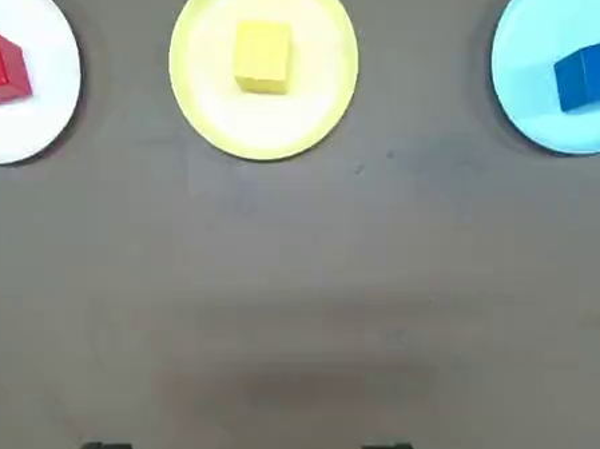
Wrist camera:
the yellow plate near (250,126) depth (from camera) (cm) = 52.2
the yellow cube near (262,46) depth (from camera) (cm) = 46.6
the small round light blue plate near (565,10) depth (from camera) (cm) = 50.3
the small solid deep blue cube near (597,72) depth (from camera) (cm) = 46.8
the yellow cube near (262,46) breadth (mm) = 51
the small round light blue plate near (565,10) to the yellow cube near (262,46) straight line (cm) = 30.4
